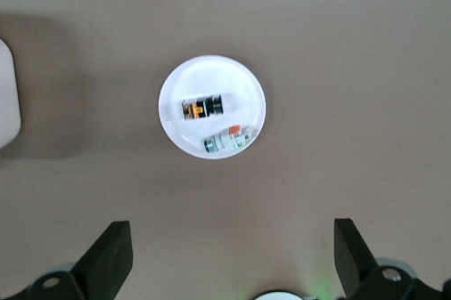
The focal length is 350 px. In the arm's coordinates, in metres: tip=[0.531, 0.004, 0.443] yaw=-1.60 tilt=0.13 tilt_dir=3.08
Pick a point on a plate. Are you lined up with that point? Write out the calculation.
Plate: pixel (206, 77)
Spot straight below the gripper: (247, 74)
Gap right in the picture ≈ -0.070 m
Gap up in the picture ≈ -0.005 m
Picture right, in the arm's axes = (cos(yaw), sin(yaw)) = (cos(-1.60), sin(-1.60)) = (-0.029, -1.000)
Picture up, in the arm's axes = (-sin(yaw), cos(yaw)) = (1.000, -0.029)
Move = gap right × picture right + gap up × picture up = -0.070 × (-0.029, -1.000) + (-0.005) × (1.000, -0.029) = (-0.003, 0.070) m
New position = tip + move = (0.531, 0.004) + (-0.003, 0.070) = (0.528, 0.074) m
Length of the move = √((-0.003)² + 0.070²) = 0.070 m
Lined up (within 0.02 m)? 0.070 ≥ 0.02, so no
